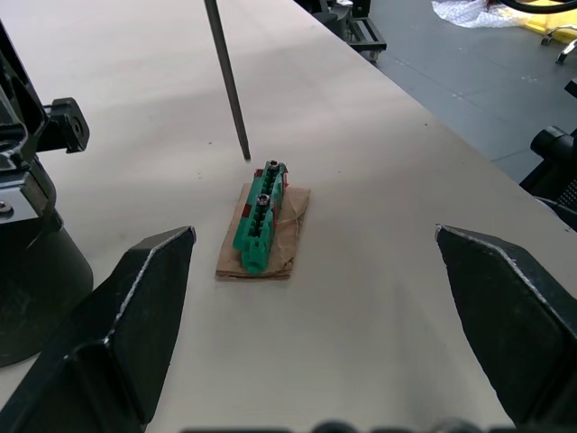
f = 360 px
Operator: How far back from the spot at (225, 345) is the spot at (287, 62) along the optical axis?
Robot: 163 mm
Operator: How far back from the spot at (27, 137) is the spot at (189, 207) along the optical axis?
Robot: 83 mm
Operator: How far back from the spot at (369, 333) is the spot at (423, 143) along the optical axis?
Robot: 76 mm
Operator: Estimate the true distance between the spot at (423, 143) and the spot at (4, 117).
Robot: 175 mm
Operator: Let me know the depth of the spot at (4, 117).
Robot: 70 mm
Operator: Could you work out the distance between the spot at (287, 62) and the spot at (27, 137)?
Robot: 231 mm
Operator: The spot at (225, 345) and the spot at (369, 333): distance?
Robot: 45 mm
